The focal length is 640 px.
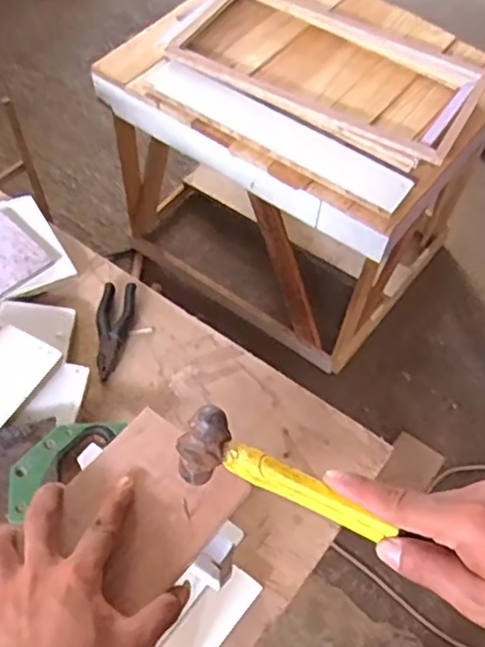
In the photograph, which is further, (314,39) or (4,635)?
(314,39)

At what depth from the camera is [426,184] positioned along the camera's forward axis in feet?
4.372

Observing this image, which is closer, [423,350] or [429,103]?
[429,103]

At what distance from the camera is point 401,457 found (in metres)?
1.610

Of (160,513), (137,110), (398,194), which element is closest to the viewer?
(160,513)

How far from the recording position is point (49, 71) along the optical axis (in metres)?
2.571

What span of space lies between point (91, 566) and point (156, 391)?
0.439 metres

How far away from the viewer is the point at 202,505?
47.2cm

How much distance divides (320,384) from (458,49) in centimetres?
89.4

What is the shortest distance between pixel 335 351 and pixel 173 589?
1.363 meters

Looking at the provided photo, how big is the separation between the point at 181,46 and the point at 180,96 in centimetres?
15.4

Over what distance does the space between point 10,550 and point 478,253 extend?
6.215 ft

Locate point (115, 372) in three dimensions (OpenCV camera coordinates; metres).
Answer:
(-0.168, 0.067, 0.859)

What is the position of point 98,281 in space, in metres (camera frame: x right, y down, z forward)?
(-0.206, -0.058, 0.942)

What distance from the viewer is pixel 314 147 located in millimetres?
1354

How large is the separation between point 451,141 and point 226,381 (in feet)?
2.557

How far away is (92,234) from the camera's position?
198.0 centimetres

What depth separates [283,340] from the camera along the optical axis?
1.837 metres

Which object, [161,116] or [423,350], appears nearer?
[161,116]

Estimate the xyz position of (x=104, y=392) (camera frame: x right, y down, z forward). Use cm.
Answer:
(-18.1, 9.2, 84.9)

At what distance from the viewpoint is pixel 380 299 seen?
1.778 m

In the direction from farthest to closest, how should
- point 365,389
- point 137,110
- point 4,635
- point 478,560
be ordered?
point 365,389 > point 137,110 > point 4,635 > point 478,560

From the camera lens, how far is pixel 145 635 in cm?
40.0
